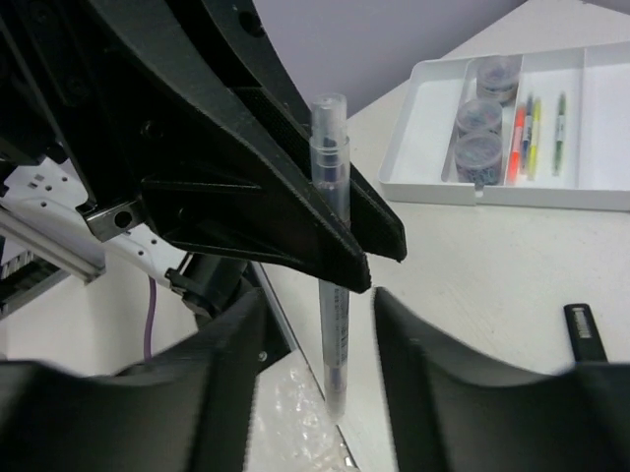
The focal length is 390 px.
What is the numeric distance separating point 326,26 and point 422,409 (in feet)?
2.220

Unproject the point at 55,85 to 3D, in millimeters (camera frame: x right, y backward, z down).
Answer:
(-74, -106, -43)

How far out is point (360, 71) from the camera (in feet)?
2.326

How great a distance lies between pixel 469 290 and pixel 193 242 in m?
0.399

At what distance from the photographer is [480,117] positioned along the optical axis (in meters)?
0.529

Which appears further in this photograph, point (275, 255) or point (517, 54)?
point (517, 54)

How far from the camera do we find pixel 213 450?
0.257ft

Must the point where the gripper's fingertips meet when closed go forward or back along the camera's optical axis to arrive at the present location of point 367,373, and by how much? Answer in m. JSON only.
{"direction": "forward", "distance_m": 0.301}

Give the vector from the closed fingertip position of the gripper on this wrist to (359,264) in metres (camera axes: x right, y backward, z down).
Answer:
(0.011, 0.051, -0.012)

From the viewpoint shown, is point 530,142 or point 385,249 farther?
point 530,142

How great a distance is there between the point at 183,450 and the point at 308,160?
74 millimetres

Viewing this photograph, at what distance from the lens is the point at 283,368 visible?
1.591 ft

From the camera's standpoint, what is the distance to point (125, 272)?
2.279 feet

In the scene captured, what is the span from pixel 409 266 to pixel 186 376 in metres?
0.456

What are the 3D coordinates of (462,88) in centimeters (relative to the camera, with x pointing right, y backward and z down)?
(22.8, -62.9, -25.1)

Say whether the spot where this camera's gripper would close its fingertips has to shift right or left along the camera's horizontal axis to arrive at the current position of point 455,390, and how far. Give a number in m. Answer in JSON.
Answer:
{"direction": "right", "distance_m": 0.021}

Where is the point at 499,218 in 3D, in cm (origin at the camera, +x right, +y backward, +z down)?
(22.7, -49.6, -3.0)

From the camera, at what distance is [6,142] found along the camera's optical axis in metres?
0.204

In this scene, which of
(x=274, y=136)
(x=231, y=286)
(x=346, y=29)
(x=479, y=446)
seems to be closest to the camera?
(x=479, y=446)

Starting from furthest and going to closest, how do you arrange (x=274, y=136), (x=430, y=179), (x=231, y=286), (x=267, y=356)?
(x=430, y=179), (x=267, y=356), (x=231, y=286), (x=274, y=136)

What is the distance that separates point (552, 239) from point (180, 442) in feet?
1.624

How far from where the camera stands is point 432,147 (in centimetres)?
59.7

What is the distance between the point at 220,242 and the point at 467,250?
0.421m

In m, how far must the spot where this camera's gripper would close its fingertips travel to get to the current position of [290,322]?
0.389

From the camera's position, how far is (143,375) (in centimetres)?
7.0

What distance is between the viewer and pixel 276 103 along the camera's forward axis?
10.7 cm

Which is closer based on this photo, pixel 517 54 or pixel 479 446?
pixel 479 446
